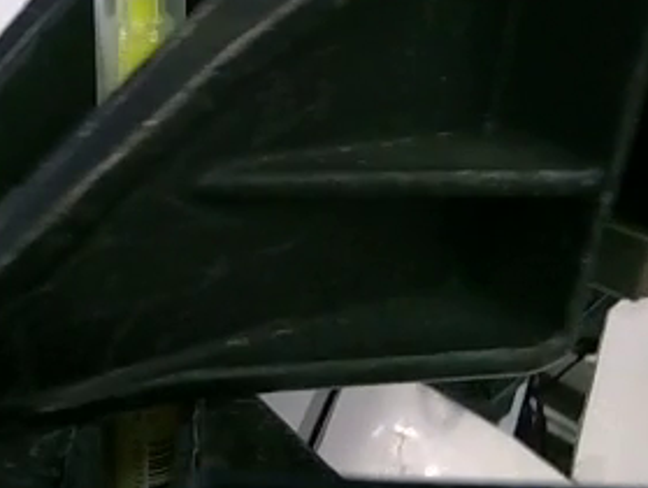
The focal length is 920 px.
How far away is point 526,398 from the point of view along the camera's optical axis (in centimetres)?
50.4

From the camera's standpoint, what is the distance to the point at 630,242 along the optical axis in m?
0.12

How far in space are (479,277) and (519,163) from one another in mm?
16

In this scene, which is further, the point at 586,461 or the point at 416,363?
the point at 586,461

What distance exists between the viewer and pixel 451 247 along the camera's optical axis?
110 mm

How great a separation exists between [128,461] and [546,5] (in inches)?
2.74

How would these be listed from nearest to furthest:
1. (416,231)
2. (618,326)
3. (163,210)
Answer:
(163,210) → (416,231) → (618,326)

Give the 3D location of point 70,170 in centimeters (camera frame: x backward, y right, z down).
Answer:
(-8.0, -2.3, -0.7)

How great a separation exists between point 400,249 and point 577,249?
22 mm

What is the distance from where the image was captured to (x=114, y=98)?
0.274 ft

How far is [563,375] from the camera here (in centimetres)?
52.5

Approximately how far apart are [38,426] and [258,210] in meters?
0.03

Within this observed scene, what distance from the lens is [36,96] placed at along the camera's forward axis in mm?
103

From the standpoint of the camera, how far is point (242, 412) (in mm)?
99

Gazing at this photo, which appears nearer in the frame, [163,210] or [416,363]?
[163,210]

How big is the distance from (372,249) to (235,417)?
0.02 meters

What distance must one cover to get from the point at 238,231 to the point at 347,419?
0.37m

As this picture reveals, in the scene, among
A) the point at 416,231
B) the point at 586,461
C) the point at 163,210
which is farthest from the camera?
the point at 586,461

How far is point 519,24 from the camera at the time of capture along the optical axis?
104 millimetres

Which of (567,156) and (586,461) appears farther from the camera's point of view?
(586,461)

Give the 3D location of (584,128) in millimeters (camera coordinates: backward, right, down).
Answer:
(-106, 28, -13)

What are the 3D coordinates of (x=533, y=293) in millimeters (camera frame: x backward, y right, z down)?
(-114, 25, 6)

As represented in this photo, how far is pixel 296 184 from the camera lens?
89mm
